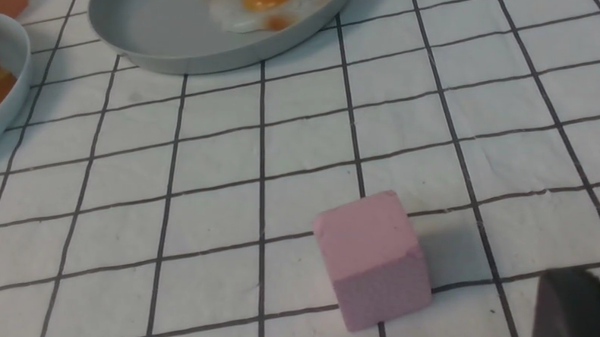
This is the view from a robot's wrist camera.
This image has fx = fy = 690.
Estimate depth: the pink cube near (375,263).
~24.5 centimeters
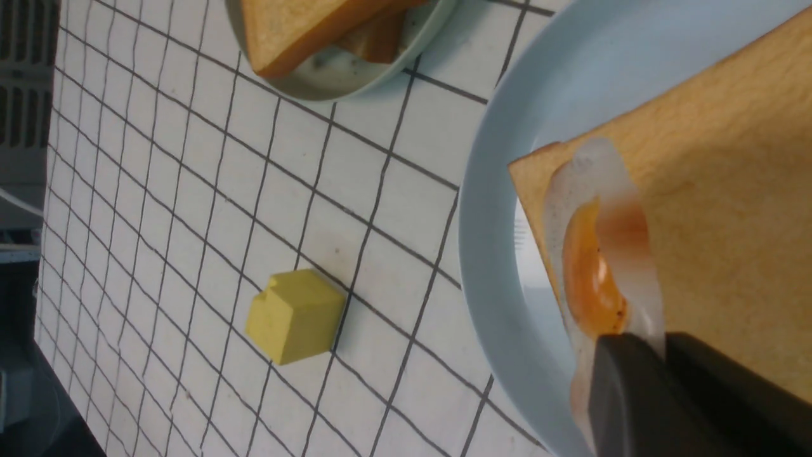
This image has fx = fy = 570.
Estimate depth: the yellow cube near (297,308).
~30.0 centimeters
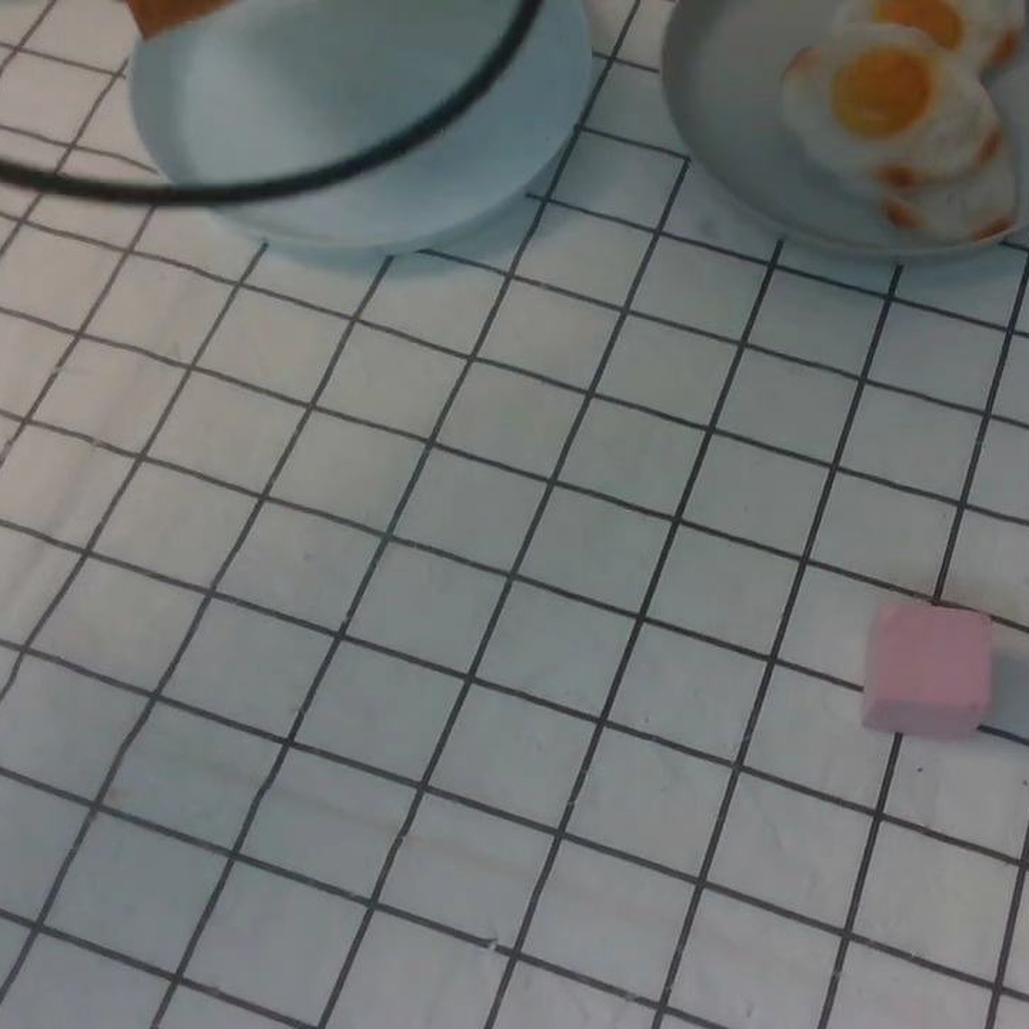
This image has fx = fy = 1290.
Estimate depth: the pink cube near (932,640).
~41.1 centimeters
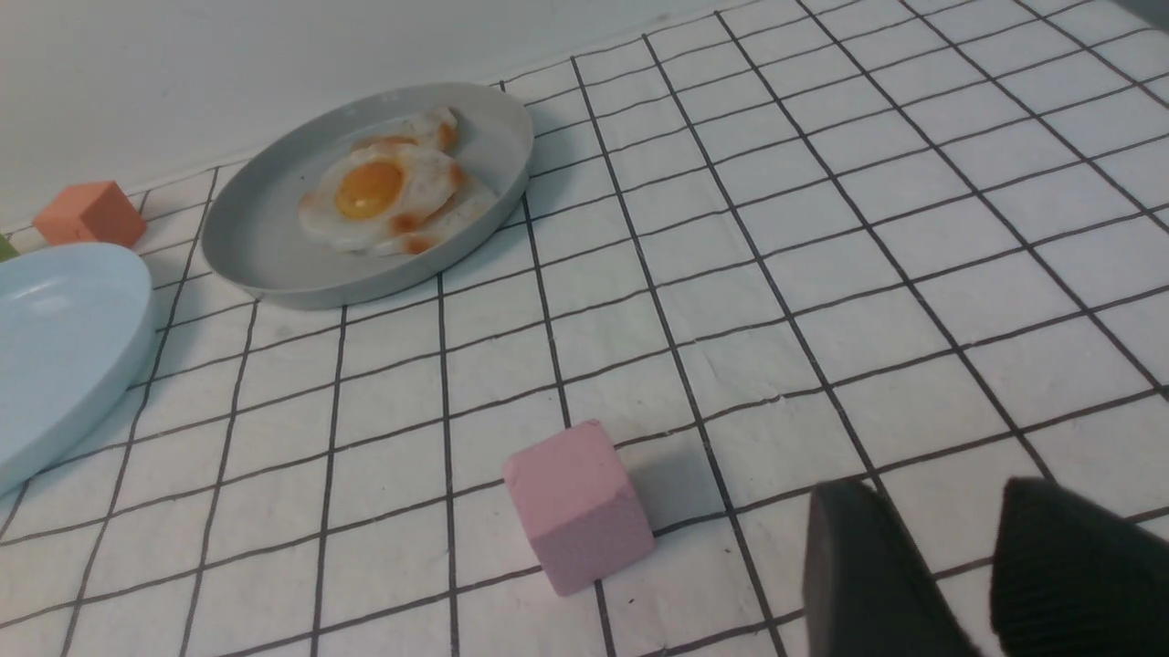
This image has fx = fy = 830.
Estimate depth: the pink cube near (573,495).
~24.7 centimeters
